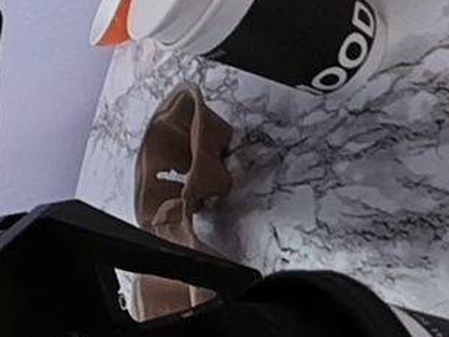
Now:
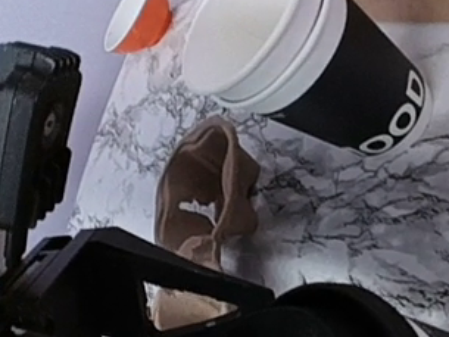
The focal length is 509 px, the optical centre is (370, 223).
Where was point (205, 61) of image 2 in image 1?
[145, 9]
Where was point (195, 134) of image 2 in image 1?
[166, 103]
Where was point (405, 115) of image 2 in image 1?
[354, 45]
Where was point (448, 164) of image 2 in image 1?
[404, 90]
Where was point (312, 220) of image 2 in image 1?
[280, 169]
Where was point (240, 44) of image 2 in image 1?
out of view
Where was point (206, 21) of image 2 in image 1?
out of view
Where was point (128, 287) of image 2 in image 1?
moved
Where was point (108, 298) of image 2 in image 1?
moved
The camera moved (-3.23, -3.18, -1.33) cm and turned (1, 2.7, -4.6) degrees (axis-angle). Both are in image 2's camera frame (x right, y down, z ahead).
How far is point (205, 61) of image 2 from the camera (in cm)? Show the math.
In image 1: (145, 9)
Lens distortion: too large to triangulate
Estimated depth ≈ 22.6 cm
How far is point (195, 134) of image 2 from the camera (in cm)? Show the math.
In image 1: (166, 103)
Lens distortion: too large to triangulate
Estimated depth ≈ 37.7 cm
